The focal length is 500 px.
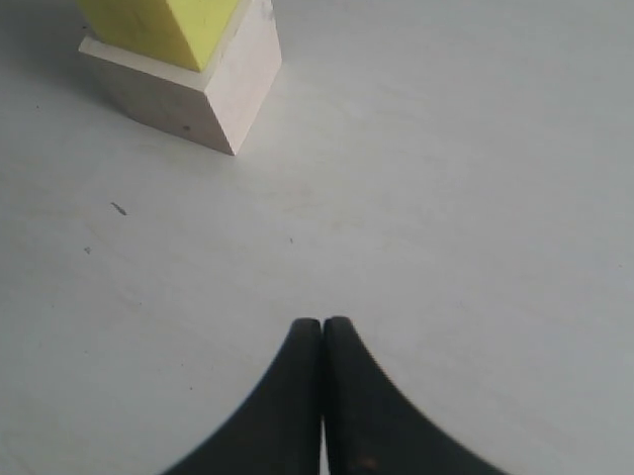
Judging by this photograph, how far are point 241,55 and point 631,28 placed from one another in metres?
0.277

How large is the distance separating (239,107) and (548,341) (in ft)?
0.761

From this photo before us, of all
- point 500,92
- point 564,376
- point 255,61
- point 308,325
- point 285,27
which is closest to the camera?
point 308,325

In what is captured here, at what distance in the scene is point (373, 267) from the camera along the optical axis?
31.1 cm

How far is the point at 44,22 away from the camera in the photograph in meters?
0.378

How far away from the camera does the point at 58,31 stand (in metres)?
0.375

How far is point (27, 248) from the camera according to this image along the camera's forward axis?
0.328 m

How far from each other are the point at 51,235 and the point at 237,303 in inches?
5.25

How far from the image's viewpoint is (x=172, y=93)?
0.278 m

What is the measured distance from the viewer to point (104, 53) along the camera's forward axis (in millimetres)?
273

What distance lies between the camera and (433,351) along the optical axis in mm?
296

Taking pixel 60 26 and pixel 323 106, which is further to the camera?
pixel 60 26

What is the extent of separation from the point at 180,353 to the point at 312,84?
20.1 cm

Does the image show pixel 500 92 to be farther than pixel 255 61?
Yes

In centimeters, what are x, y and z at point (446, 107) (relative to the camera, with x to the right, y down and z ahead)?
(8.9, -8.9, 34.0)

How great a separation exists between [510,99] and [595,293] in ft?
0.450

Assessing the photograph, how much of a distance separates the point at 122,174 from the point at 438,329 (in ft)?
0.753

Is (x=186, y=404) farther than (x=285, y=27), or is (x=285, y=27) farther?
(x=285, y=27)

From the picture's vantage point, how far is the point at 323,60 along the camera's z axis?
0.356m

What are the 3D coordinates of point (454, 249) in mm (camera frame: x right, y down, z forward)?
(86, 7, 312)

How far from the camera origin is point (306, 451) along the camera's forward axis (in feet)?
0.221

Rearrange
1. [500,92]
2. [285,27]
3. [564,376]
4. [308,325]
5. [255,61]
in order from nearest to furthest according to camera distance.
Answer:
1. [308,325]
2. [564,376]
3. [255,61]
4. [500,92]
5. [285,27]

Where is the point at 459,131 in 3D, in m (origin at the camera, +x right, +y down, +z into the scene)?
(0.096, -0.071, 0.334)
